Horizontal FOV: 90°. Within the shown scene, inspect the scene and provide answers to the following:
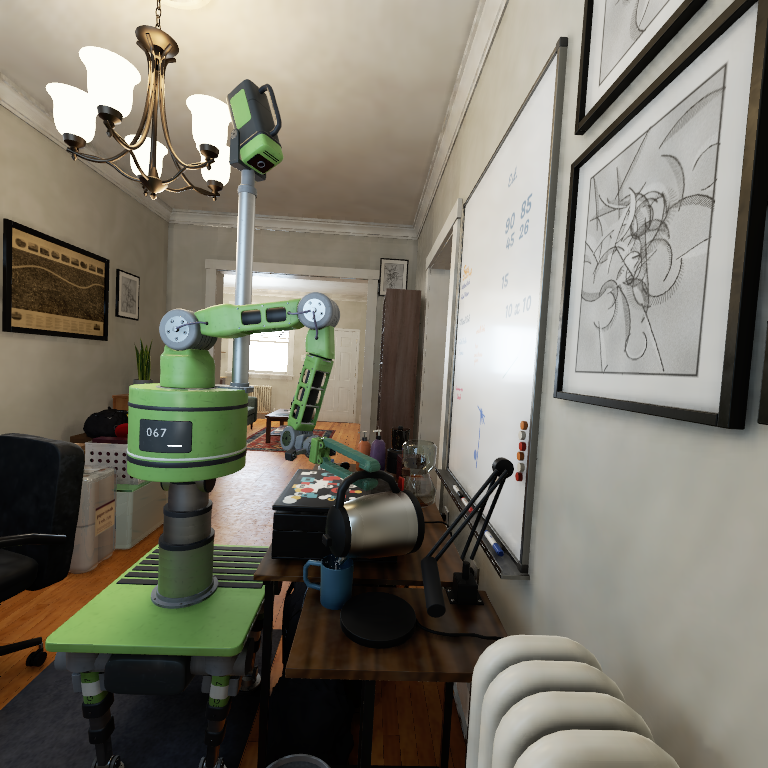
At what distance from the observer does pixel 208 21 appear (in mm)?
1704

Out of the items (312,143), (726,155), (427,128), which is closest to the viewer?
(726,155)

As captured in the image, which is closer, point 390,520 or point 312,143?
point 390,520

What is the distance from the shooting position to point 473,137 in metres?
1.841

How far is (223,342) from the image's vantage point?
824.7 cm

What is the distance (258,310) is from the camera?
3.754 ft

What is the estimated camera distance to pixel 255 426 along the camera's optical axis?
24.116 ft

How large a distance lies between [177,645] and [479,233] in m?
1.720

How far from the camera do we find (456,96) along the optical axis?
203.5 centimetres

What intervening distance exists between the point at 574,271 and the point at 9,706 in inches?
90.48

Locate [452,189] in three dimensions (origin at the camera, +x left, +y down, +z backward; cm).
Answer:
(-41.0, -116.5, -230.4)

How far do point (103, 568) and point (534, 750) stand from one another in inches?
106.85

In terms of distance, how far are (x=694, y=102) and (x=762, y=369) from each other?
0.385m

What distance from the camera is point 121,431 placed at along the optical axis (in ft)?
8.590

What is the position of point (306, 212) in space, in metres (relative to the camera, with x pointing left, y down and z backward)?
(0.771, -1.705, -3.824)

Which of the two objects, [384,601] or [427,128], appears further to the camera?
[427,128]

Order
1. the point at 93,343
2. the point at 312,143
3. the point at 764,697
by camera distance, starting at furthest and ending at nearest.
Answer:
the point at 93,343 > the point at 312,143 > the point at 764,697

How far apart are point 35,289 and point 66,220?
58.2cm

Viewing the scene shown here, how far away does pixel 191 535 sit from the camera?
3.941 feet

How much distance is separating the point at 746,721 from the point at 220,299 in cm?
450.8

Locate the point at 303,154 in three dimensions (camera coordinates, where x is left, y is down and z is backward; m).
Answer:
(0.577, -1.644, -2.756)

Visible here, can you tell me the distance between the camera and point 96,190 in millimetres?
2954

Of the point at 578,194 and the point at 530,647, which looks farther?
the point at 578,194
